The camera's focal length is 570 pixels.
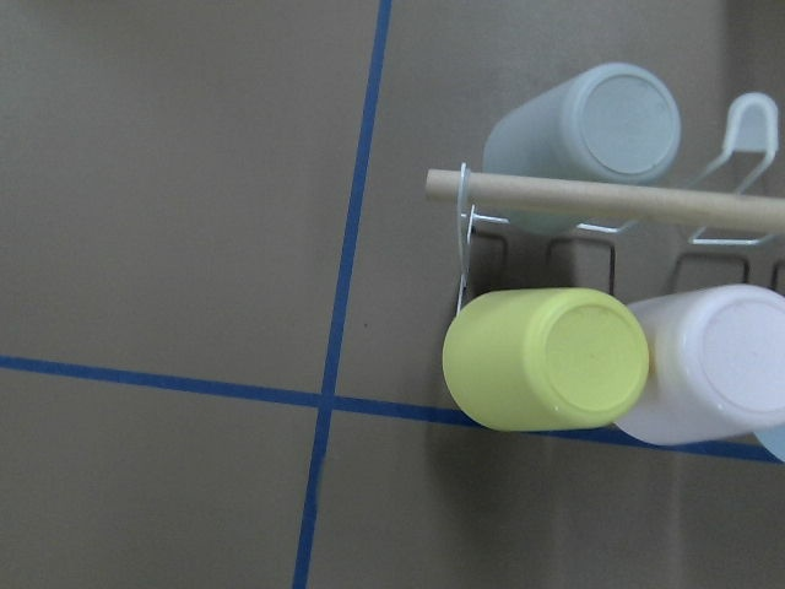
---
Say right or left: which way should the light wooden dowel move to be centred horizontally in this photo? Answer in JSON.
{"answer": "left"}
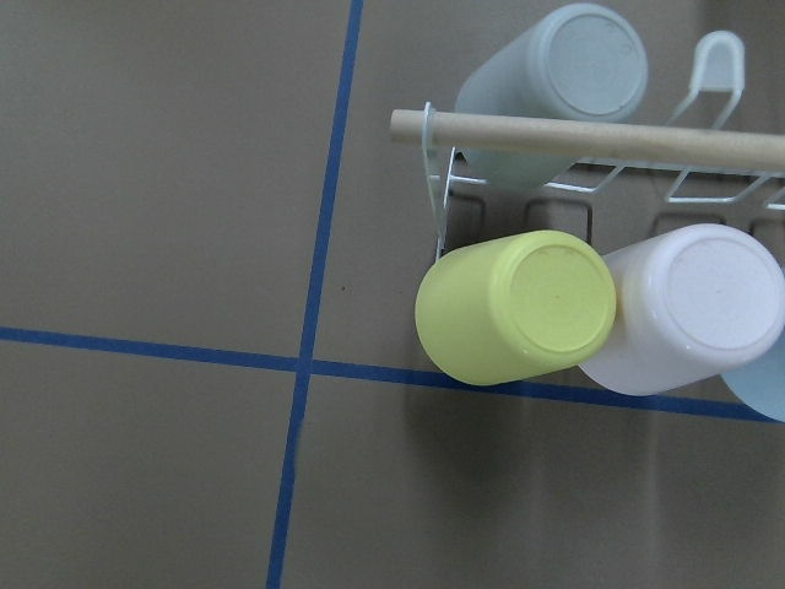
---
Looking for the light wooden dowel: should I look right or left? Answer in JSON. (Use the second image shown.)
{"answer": "right"}
